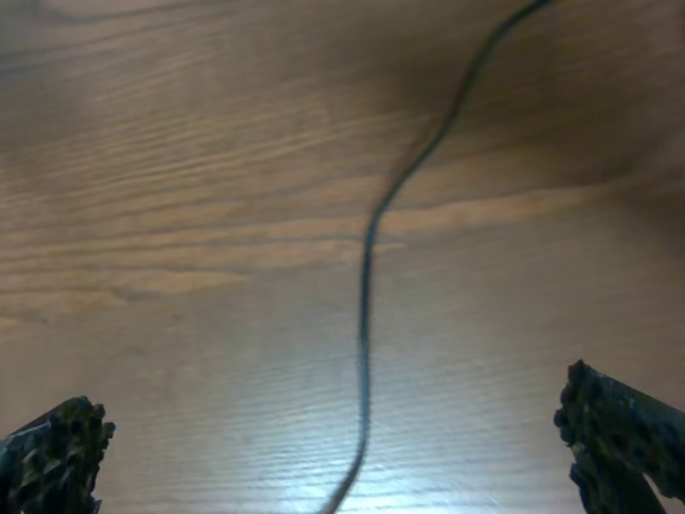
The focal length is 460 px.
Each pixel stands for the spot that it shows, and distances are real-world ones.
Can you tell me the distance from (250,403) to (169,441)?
2.57 inches

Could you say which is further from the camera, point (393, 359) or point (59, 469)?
point (393, 359)

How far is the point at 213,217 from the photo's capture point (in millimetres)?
318

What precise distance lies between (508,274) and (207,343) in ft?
0.660

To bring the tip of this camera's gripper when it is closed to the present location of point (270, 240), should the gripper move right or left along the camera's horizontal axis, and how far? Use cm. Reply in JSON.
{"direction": "left", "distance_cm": 4.3}

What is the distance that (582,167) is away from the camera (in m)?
0.289

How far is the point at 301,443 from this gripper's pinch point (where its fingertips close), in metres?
0.223

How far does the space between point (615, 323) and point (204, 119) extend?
0.296m

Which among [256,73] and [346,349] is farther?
[256,73]

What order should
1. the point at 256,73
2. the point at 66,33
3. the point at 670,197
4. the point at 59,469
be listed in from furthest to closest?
the point at 66,33 → the point at 256,73 → the point at 670,197 → the point at 59,469

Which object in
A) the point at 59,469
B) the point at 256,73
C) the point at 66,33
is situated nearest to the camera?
the point at 59,469

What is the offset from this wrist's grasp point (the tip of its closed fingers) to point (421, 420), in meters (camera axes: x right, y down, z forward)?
(0.055, 0.067, 0.196)

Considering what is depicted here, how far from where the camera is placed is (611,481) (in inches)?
3.27

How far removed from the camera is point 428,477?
28.8 cm

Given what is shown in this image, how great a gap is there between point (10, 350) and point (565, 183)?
1.329ft

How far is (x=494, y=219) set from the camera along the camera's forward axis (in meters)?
0.294

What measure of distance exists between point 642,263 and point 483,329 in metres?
0.099

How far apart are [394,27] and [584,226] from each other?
17.6 cm

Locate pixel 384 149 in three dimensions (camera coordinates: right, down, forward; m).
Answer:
(0.027, -0.071, 0.306)

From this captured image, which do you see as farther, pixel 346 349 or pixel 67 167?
pixel 67 167

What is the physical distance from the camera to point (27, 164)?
341 millimetres

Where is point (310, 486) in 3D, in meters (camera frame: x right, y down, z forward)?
(-0.021, 0.147, 0.297)

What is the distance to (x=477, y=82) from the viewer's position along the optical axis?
0.301 m

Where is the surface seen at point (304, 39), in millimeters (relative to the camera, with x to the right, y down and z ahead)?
(-27, -151, 319)

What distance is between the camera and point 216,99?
324mm

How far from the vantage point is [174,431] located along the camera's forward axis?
1.020 feet

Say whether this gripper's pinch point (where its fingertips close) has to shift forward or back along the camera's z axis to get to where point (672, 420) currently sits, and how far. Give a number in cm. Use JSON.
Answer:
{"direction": "back", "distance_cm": 2.2}
